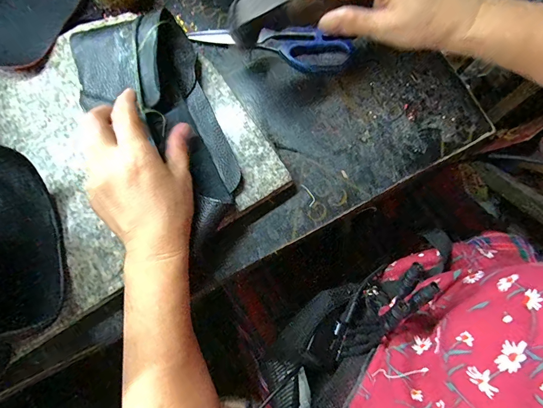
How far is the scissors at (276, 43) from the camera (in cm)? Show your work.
Opposite edges: (195, 31), (337, 71)
Real size across the view ~ 16.1 cm
Apparent size = sqrt((337 - 195)**2 + (71 - 31)**2) = 148 px
Focal length ~ 350 px
Depth = focal length * real size / apparent size = 350 * 16.1 / 148 = 38.1 cm
